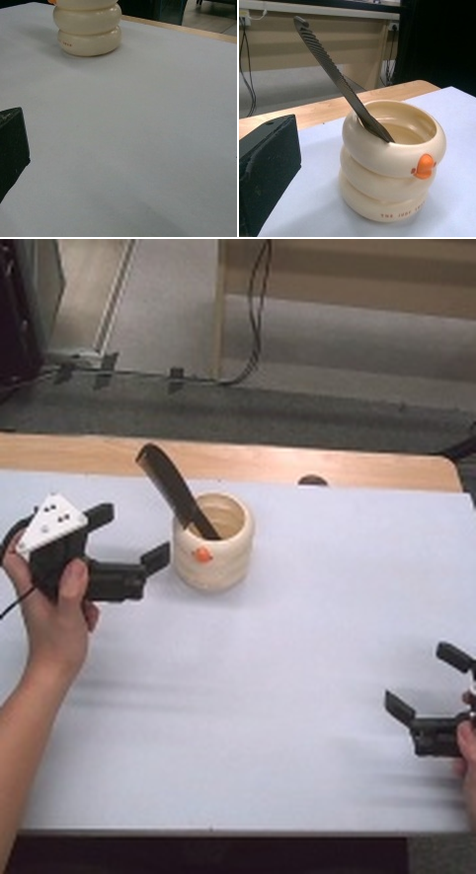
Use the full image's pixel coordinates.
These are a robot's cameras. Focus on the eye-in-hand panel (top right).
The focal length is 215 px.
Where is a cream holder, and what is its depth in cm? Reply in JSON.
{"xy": [392, 160], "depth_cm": 17.6}
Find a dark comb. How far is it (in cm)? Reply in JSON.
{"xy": [338, 79], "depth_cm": 15.1}
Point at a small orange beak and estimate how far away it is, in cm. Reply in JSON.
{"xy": [424, 166], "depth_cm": 17.7}
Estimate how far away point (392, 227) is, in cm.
22.4
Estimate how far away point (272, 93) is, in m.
1.794
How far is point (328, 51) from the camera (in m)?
1.584
